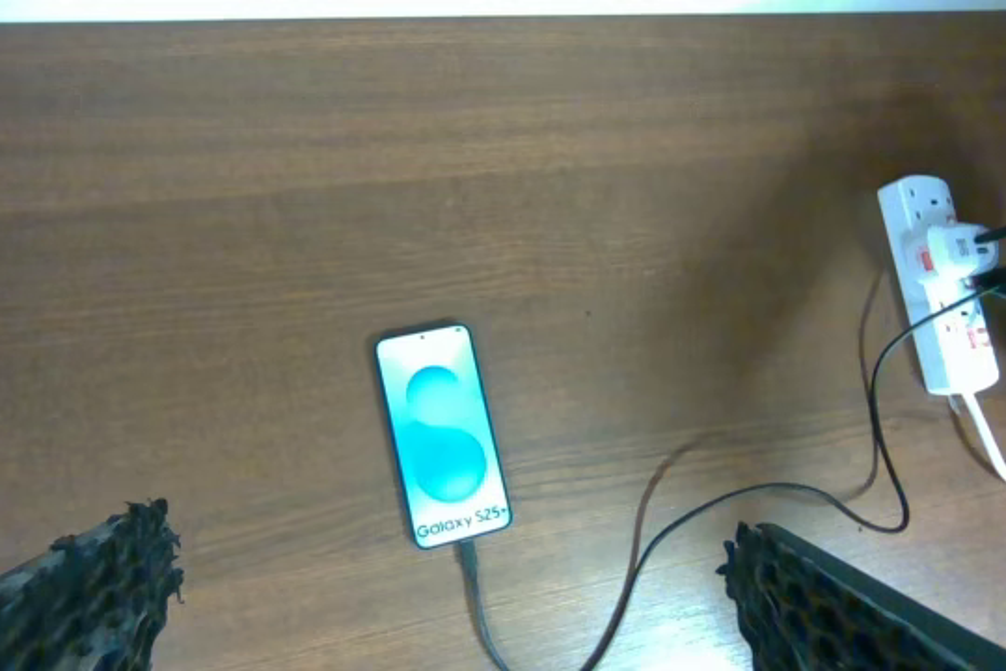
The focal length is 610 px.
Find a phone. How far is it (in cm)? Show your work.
Location: (435, 401)
Opposite edges: (419, 330), (465, 538)
Apparent size = √((465 − 419)² + (538 − 330)²) = 213 px
True size ≈ 15.9 cm
Distance = focal length × true size / apparent size = 610 × 15.9 / 213 = 45.5 cm
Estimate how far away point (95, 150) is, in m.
0.449
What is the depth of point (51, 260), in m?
0.429
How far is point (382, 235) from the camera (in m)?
0.485
